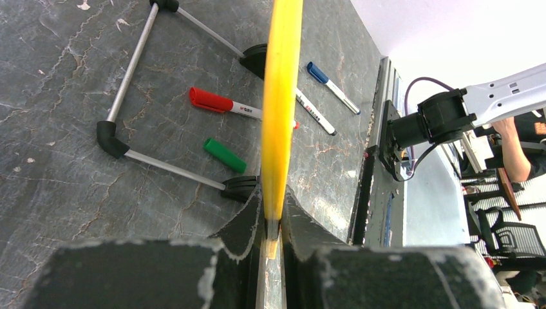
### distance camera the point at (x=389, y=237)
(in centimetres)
44.4 centimetres

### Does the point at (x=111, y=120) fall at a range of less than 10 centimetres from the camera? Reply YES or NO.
NO

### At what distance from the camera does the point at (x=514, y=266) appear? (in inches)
132.2 inches

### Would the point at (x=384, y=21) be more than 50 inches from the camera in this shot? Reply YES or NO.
NO

